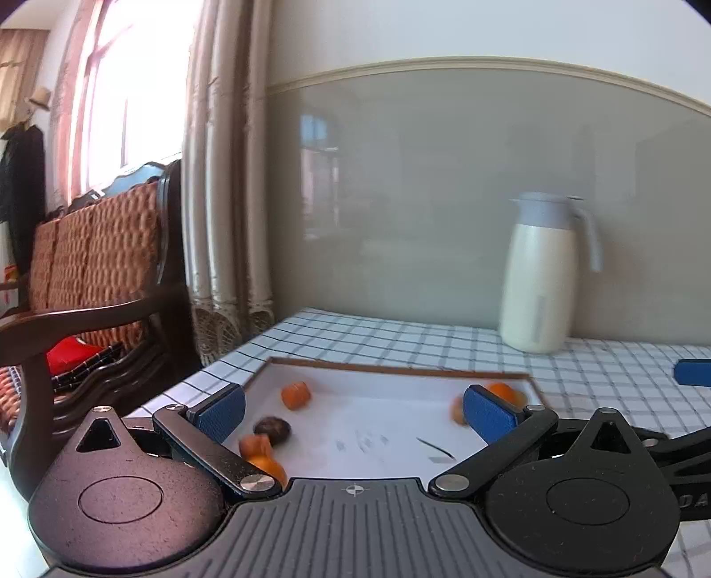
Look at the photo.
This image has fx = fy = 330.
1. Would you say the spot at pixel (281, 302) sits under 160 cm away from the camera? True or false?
True
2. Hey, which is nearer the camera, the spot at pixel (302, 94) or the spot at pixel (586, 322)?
The spot at pixel (586, 322)
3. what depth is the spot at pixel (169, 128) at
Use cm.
About 97.5 cm
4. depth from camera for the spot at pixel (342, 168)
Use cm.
About 69.4 cm
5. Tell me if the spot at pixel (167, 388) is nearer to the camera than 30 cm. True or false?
False
